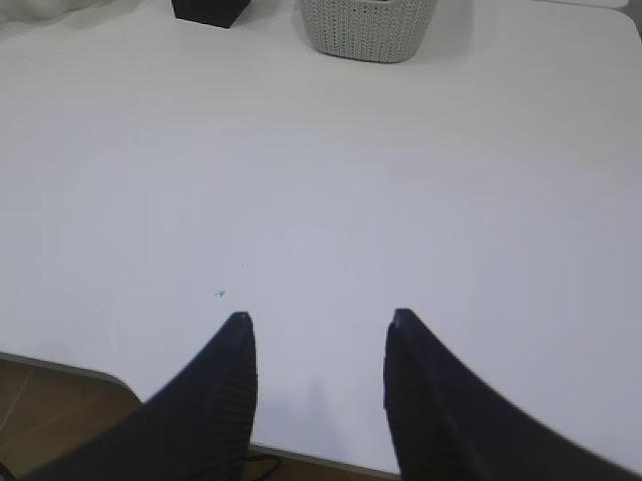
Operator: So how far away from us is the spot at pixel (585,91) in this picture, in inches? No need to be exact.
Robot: 21
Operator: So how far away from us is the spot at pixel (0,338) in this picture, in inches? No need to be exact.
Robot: 14
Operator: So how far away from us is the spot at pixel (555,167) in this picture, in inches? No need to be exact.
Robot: 18
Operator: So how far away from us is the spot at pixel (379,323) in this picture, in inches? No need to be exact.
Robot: 14
